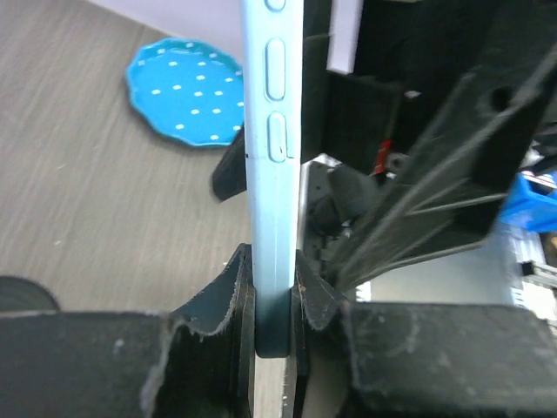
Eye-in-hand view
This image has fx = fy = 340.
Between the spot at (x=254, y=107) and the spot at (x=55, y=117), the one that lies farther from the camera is the spot at (x=55, y=117).
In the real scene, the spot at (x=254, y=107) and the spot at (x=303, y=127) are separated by 11.0 cm, point to point.
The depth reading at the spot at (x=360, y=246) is 11.2 cm.
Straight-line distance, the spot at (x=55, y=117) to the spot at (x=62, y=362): 49.4 cm.
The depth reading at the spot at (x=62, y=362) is 3.1 cm.
